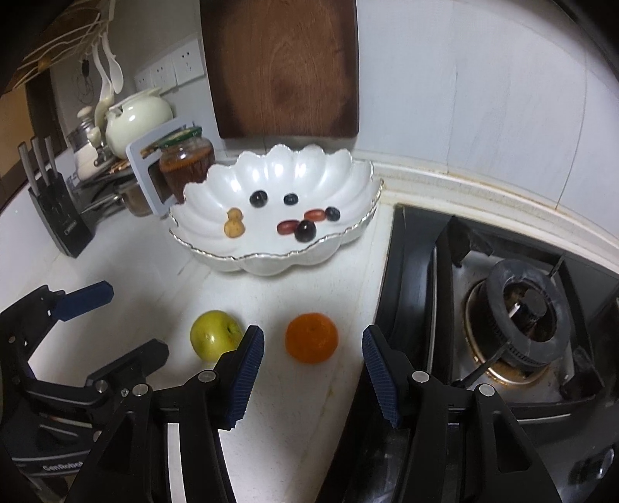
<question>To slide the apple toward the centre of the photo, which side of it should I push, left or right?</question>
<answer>left</answer>
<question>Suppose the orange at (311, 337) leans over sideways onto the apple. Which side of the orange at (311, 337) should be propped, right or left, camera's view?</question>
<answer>left</answer>
